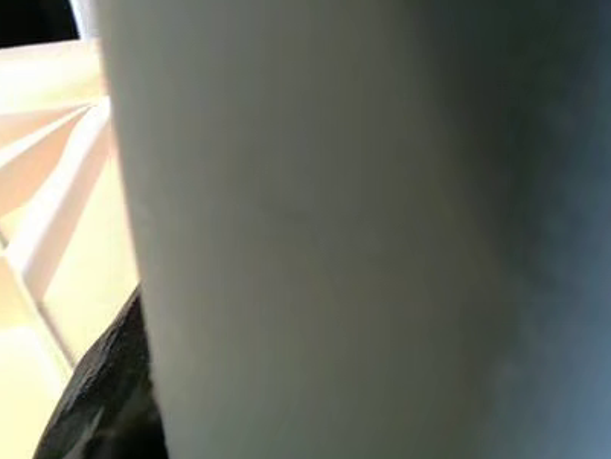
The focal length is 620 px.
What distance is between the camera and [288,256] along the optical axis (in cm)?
4.5

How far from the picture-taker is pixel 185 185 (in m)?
0.051

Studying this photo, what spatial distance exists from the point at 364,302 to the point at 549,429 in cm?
1.8

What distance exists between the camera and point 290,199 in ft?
0.145

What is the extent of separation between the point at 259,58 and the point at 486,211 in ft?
0.062

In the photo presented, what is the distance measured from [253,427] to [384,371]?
1.4 cm

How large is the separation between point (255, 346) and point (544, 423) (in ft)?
0.073

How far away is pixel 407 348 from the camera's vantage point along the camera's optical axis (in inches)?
1.74

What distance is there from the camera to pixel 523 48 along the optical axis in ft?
0.117

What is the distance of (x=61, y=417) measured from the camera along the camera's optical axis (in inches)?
2.62

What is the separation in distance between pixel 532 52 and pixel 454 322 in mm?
19

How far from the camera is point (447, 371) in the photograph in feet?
0.145

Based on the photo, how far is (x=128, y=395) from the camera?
6.6cm

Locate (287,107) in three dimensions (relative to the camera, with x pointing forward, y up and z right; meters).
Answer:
(0.043, 0.009, -0.001)

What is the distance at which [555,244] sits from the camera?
0.040 meters

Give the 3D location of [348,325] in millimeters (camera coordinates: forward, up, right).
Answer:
(45, -7, 3)

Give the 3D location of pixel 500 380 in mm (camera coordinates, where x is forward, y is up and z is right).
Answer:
(44, -11, 14)
